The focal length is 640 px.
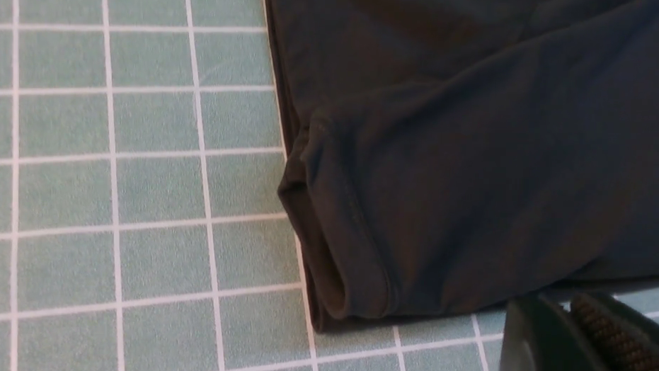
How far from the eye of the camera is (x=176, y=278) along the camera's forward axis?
33.1 centimetres

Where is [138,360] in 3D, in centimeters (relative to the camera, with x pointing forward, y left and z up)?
(31.4, 9.4, -8.6)

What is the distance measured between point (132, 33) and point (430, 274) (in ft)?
0.72

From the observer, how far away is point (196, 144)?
35.8 centimetres

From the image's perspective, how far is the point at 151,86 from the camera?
0.36 m

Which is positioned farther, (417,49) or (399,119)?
(417,49)

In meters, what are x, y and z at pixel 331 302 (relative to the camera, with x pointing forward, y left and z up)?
(0.316, -0.001, -0.058)

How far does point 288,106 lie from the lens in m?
0.38

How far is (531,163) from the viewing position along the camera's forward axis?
365mm

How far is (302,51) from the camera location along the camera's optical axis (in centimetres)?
38.5

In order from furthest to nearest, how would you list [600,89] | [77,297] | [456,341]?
1. [600,89]
2. [456,341]
3. [77,297]

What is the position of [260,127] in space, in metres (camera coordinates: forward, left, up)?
(0.372, 0.041, 0.034)

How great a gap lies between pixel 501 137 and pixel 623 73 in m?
0.12

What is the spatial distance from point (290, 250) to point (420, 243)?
0.241ft

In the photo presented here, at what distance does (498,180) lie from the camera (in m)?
0.35

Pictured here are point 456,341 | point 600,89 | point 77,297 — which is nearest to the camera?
point 77,297

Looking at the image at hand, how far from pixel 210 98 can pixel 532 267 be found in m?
0.20

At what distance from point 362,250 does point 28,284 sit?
16.4 cm

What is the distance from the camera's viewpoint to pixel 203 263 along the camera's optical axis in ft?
1.11

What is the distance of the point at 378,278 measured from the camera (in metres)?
0.31

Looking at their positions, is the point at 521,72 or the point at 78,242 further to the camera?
the point at 521,72

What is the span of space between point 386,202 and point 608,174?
0.15 m

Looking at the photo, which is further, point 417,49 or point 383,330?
point 417,49
